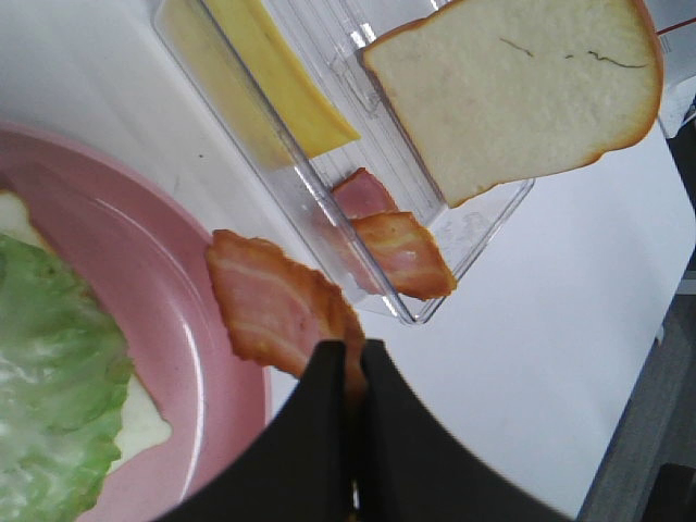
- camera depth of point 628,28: 227 millimeters
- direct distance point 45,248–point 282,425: 142 millimeters
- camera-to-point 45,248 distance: 187 millimeters
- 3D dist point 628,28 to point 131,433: 254 millimeters
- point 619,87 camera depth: 242 millimeters
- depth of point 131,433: 197 millimeters
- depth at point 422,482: 67 millimeters
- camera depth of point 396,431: 81 millimeters
